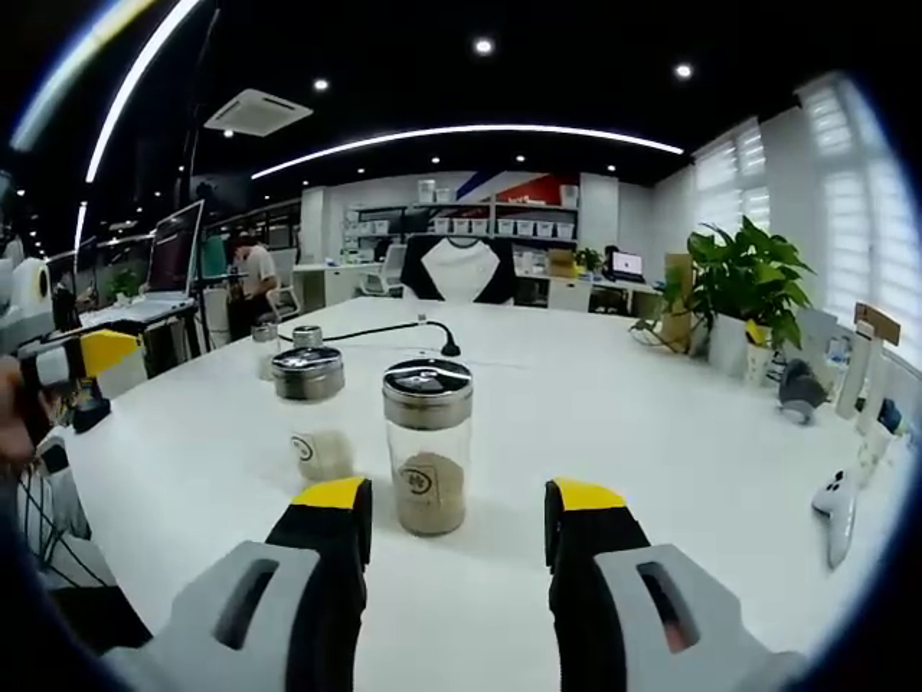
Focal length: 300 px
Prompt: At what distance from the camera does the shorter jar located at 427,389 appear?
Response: About 16.1cm

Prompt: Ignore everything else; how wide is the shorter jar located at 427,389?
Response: About 4.8cm

